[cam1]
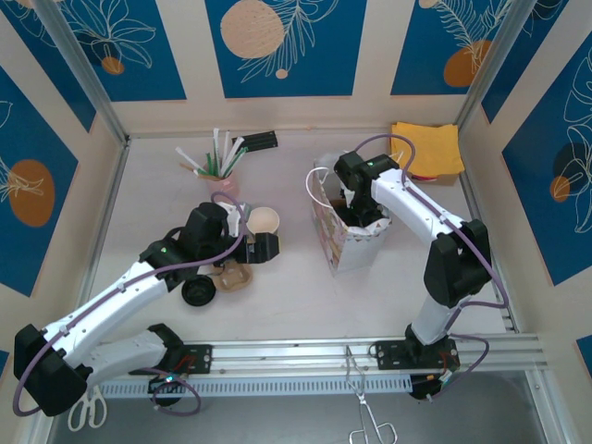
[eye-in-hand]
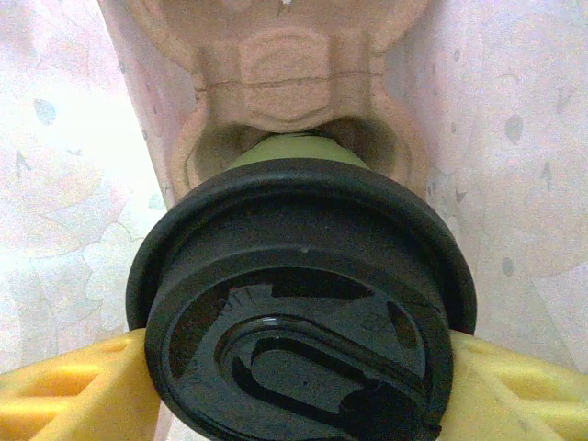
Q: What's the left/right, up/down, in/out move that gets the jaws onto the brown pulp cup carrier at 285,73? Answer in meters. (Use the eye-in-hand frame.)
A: left 0.005 meters / up 0.061 meters / forward 0.076 meters
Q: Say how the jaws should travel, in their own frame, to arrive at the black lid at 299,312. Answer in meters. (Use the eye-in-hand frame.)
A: right 0.000 meters / up 0.024 meters / back 0.013 meters
